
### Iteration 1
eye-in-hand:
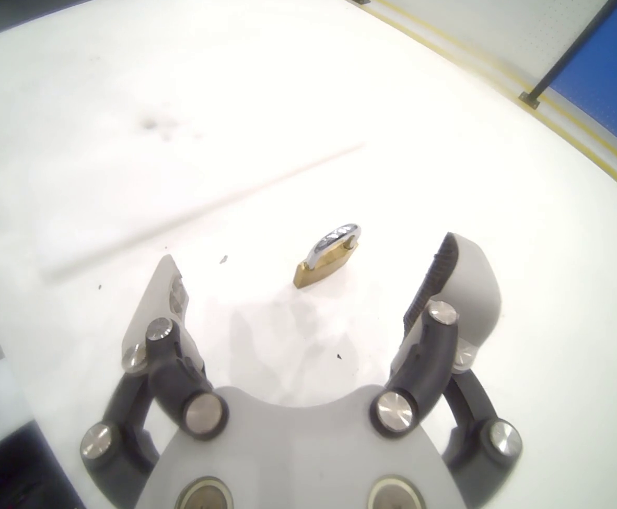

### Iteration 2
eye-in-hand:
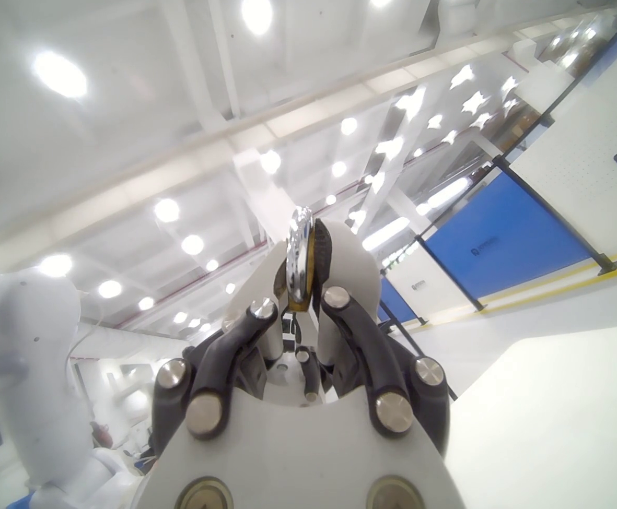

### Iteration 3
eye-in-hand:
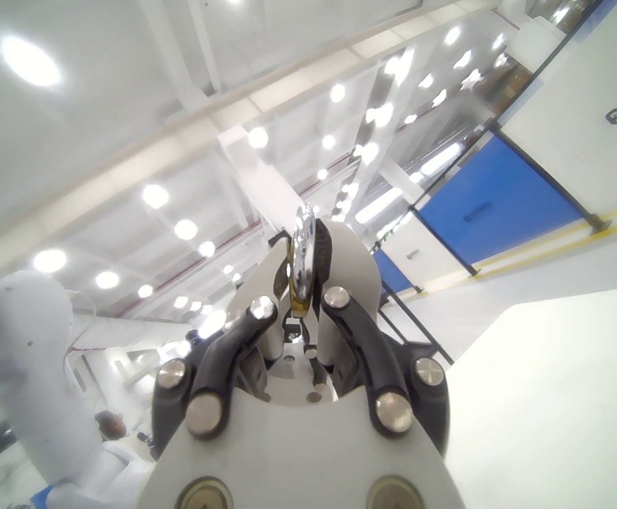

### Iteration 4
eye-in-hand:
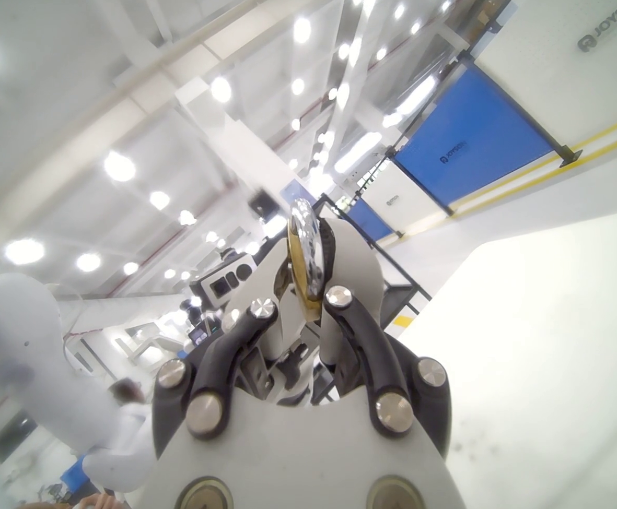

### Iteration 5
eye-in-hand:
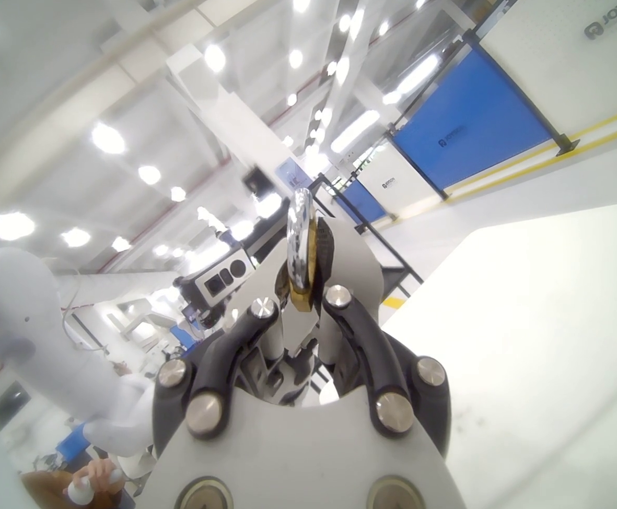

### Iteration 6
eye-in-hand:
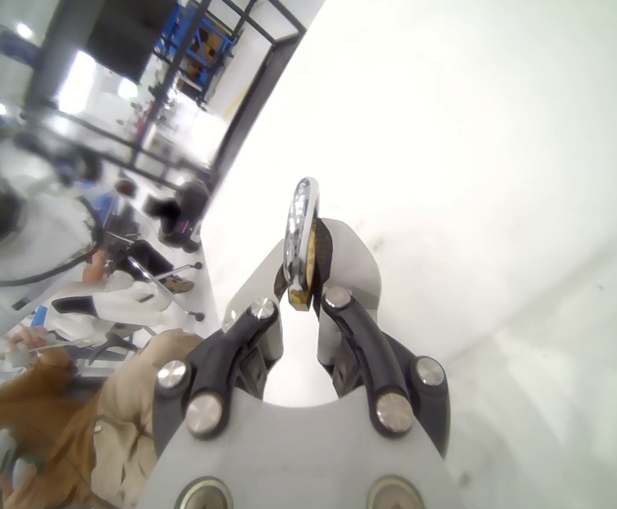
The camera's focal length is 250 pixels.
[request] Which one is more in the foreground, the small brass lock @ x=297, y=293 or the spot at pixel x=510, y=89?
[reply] The small brass lock @ x=297, y=293.
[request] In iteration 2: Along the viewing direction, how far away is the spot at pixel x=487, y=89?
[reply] 5.489 meters.
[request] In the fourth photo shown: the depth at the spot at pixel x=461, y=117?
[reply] 2.222 meters.
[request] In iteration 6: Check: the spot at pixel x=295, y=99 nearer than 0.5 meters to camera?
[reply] Yes.
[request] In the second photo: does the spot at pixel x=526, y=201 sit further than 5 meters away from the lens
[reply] No.
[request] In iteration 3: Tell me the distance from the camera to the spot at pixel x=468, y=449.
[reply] 0.365 meters.
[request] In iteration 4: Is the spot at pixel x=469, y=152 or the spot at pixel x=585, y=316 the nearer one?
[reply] The spot at pixel x=585, y=316.
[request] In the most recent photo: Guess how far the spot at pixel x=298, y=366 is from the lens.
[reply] 0.201 meters.
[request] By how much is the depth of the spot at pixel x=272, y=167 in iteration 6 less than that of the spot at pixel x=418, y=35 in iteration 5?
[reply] 5.320 meters.
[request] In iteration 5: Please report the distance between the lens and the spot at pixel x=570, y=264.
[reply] 0.350 meters.
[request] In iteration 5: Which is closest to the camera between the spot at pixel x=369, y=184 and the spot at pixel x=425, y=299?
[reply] The spot at pixel x=425, y=299.
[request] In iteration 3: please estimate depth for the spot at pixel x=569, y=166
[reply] 1.705 meters.
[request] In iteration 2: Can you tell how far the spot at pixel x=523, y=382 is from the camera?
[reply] 0.447 meters.
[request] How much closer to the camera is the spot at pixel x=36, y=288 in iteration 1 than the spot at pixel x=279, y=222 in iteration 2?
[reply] 3.887 meters.
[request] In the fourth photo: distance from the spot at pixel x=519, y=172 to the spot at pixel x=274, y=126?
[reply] 4.659 meters.
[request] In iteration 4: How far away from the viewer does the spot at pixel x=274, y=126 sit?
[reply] 5.414 meters.
